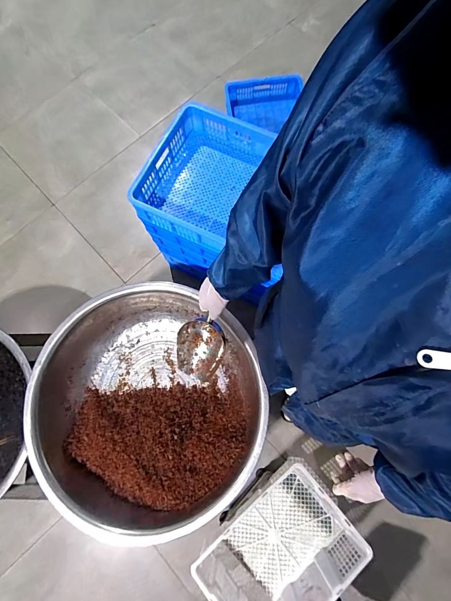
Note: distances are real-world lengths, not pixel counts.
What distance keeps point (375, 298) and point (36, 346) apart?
1220 mm

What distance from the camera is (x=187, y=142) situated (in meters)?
1.013

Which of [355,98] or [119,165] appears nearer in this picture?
[355,98]

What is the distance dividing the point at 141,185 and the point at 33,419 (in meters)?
0.776

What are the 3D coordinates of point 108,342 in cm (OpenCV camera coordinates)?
(-42.7, 15.5, 108.6)

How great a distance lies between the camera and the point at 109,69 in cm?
155.7

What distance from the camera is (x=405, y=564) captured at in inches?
43.81

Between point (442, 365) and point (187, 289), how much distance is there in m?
0.829

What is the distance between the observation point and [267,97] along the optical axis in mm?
1532

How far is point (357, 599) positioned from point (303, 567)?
249 millimetres

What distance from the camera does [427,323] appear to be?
18.3 centimetres

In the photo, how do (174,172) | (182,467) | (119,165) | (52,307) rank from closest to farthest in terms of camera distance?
1. (182,467)
2. (174,172)
3. (52,307)
4. (119,165)

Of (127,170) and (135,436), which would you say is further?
(127,170)

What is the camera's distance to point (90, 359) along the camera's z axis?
105.9cm

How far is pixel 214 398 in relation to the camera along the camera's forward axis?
1.042 metres

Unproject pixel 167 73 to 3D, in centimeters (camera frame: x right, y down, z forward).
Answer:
(-31.5, -122.5, 159.9)

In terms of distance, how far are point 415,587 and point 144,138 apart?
226.0 centimetres

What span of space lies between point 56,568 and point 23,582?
0.113m

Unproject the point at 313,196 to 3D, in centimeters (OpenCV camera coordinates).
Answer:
(6.5, -7.7, 22.0)

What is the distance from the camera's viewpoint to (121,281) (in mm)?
1395

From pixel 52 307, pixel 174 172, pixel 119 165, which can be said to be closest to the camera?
pixel 174 172

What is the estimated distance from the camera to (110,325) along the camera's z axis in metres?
1.074

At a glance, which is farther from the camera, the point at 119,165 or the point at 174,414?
the point at 119,165
